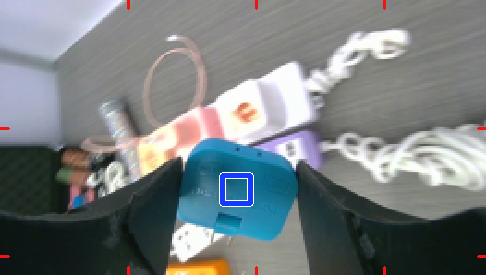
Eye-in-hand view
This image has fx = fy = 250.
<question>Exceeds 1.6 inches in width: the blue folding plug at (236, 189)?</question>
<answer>Yes</answer>
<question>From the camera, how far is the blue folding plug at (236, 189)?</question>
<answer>6 inches</answer>
